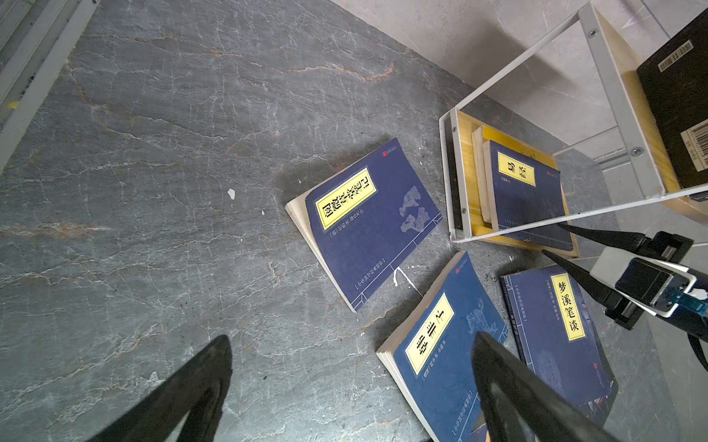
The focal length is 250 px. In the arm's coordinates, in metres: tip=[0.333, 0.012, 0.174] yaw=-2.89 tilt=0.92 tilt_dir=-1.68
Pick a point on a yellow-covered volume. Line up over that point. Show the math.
Yellow-covered volume: pixel (505, 138)
Spot straight below the gripper: (276, 330)
Error right in the picture ~ 0.330 m
Error up in the picture ~ 0.263 m
Picture right, in the arm's axes = (cos(yaw), sin(yaw)) = (cos(-2.89), sin(-2.89)) = (-0.969, -0.249)
Picture up, in the arm's axes = (-sin(yaw), cos(yaw)) = (0.249, -0.969)
Move = error right * picture right + error up * picture up = 0.330 * (-0.969, -0.249) + 0.263 * (0.249, -0.969) = (-0.254, -0.337) m
Target = tip + move = (0.333, 0.012) + (-0.254, -0.337) = (0.079, -0.325) m
Distance to move = sqrt((-0.254)**2 + (-0.337)**2) = 0.422 m
Lined up to begin with (within 0.02 m)? 0.422 >= 0.02, so no
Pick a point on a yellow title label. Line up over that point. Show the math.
Yellow title label: pixel (517, 169)
Spot straight below the gripper: (276, 330)
Error right in the picture ~ 0.332 m
Error up in the picture ~ 0.208 m
Picture right, in the arm's axes = (cos(yaw), sin(yaw)) = (cos(-2.89), sin(-2.89)) = (-0.969, -0.249)
Picture up, in the arm's axes = (-sin(yaw), cos(yaw)) = (0.249, -0.969)
Move = error right * picture right + error up * picture up = 0.332 * (-0.969, -0.249) + 0.208 * (0.249, -0.969) = (-0.270, -0.284) m
Target = tip + move = (0.333, 0.012) + (-0.270, -0.284) = (0.063, -0.272) m
Distance to move = sqrt((-0.270)**2 + (-0.284)**2) = 0.392 m
Lined up to begin with (within 0.02 m)? 0.392 >= 0.02, so no
